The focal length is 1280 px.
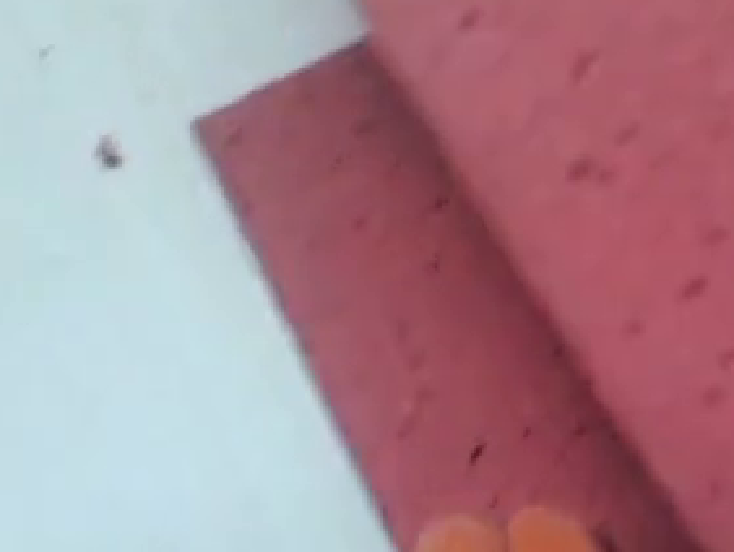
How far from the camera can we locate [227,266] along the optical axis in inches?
7.61

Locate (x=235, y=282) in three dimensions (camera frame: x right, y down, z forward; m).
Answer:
(-0.019, 0.001, 0.194)

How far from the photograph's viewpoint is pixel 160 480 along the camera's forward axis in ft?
0.67

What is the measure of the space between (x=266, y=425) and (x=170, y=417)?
15 millimetres

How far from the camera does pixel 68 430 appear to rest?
8.11 inches

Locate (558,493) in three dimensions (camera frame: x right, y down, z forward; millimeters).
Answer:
(21, 24, 139)

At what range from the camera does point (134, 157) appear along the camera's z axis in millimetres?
194

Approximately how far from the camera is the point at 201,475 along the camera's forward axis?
20.1 centimetres

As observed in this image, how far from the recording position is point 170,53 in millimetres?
189

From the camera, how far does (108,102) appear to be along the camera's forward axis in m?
0.19

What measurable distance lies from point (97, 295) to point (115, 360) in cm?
1.0

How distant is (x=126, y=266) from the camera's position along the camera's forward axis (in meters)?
0.20

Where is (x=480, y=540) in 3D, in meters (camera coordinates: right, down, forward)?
(0.009, 0.022, 0.107)

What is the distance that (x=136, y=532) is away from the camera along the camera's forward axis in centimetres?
20.6
